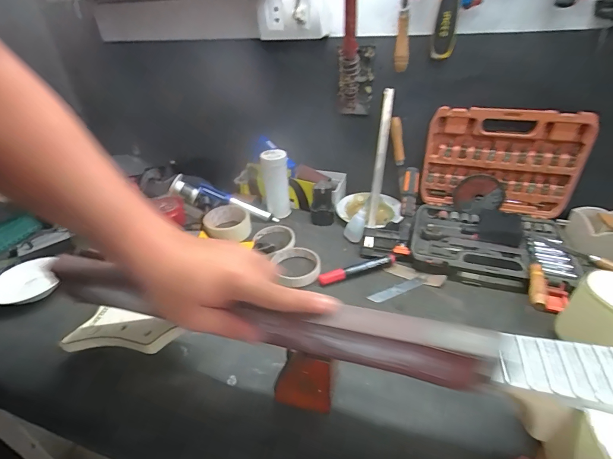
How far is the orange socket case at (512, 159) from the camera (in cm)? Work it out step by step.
Endpoints: (425, 147), (585, 166)
True size: about 29.8 cm
Size in the image = sqrt((585 - 425)^2 + (166 - 147)^2) = 161 px
Focal length: about 340 px
Depth = focal length * true size / size in the image = 340 * 29.8 / 161 = 62.9 cm
